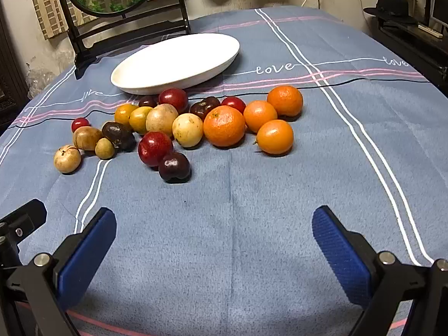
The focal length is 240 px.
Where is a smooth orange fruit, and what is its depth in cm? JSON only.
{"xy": [223, 124], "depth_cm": 24.6}
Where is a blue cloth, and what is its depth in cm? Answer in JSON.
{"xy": [215, 286], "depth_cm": 14.7}
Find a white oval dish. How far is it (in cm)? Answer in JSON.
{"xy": [183, 61], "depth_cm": 46.8}
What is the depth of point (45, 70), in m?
1.287
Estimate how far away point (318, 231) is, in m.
0.099
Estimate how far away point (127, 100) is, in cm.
39.3
